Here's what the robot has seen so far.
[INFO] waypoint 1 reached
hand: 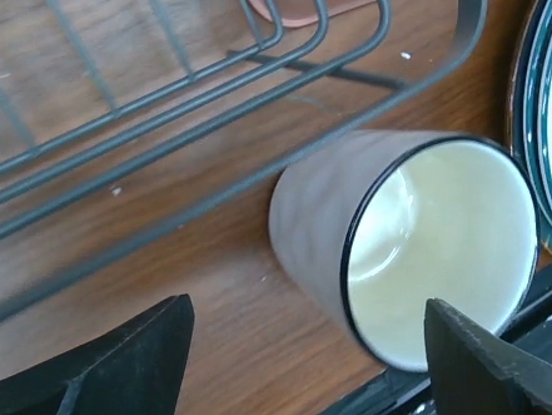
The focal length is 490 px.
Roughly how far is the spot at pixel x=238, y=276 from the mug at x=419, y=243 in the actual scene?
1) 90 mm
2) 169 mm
1) 90 mm
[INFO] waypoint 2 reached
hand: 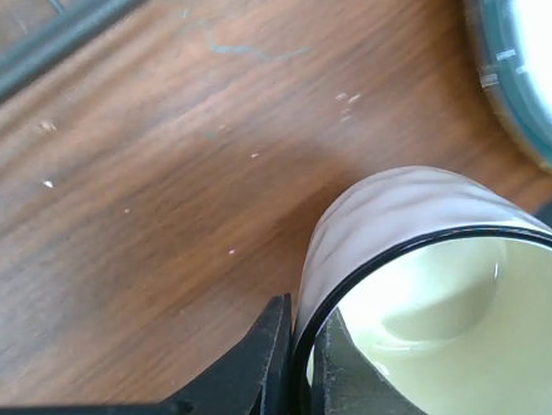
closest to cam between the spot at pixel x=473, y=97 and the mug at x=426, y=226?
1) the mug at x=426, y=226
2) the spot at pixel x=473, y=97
1) the mug at x=426, y=226
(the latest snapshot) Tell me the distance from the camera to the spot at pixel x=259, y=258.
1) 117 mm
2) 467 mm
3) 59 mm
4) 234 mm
4) 234 mm
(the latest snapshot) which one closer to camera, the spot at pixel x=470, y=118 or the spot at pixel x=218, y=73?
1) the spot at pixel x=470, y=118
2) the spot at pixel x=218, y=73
2) the spot at pixel x=218, y=73
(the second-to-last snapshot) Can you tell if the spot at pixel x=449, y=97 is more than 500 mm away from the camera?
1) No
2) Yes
1) No
